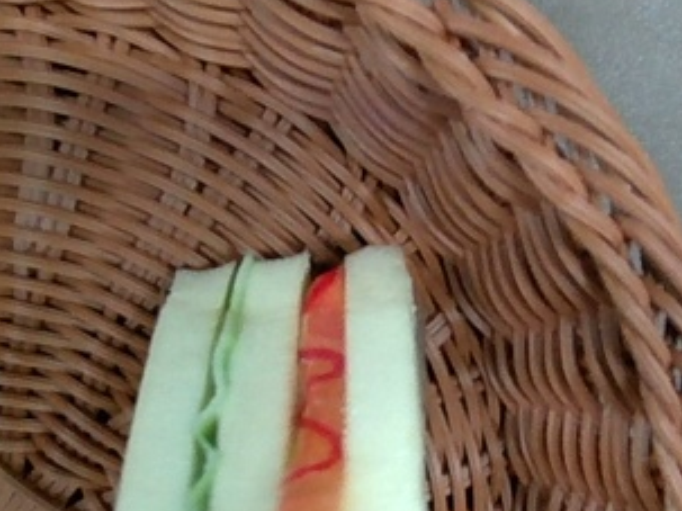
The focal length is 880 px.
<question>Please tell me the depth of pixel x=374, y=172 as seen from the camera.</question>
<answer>6.6 in.</answer>
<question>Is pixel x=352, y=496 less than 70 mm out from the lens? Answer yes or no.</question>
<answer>No.</answer>
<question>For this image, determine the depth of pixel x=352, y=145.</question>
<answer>6.5 in.</answer>
